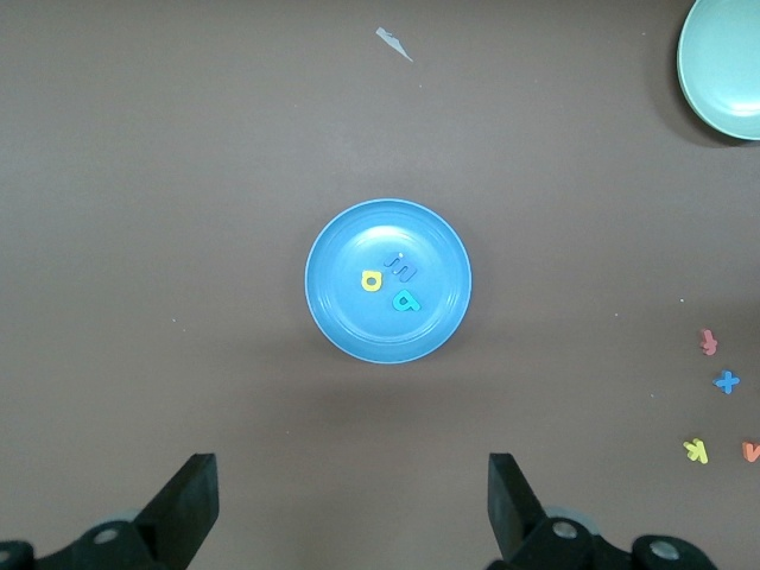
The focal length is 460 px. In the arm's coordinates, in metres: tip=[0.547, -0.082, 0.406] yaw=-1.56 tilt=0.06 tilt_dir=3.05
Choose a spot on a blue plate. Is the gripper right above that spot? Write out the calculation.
Blue plate: pixel (388, 276)
Where the gripper would land: (377, 292)
Error right in the image ≈ 0.014 m
Error up in the image ≈ 0.019 m
Image right, in the arm's axes = (cos(yaw), sin(yaw)) = (cos(-1.56), sin(-1.56)) = (0.011, -1.000)
Image up, in the arm's axes = (-sin(yaw), cos(yaw)) = (1.000, 0.011)
Move = error right × image right + error up × image up = 0.014 × (0.011, -1.000) + 0.019 × (1.000, 0.011) = (0.019, -0.014) m
Target = tip + move = (0.547, -0.082) + (0.019, -0.014) = (0.566, -0.096) m
Length of the move = √(0.019² + (-0.014)²) = 0.024 m
Lined up (within 0.02 m)? 0.024 ≥ 0.02, so no
